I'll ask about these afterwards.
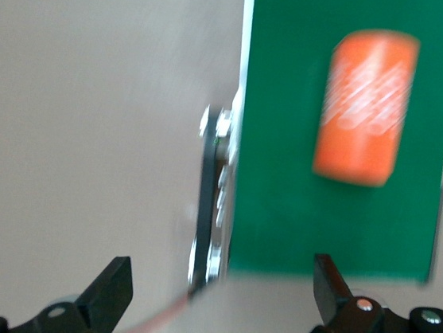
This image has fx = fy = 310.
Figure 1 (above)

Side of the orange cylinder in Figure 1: right.
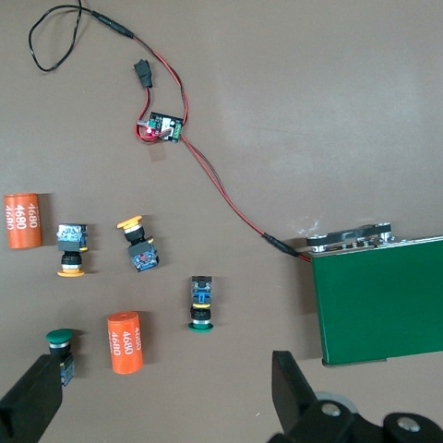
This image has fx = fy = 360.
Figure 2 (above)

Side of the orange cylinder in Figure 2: left.
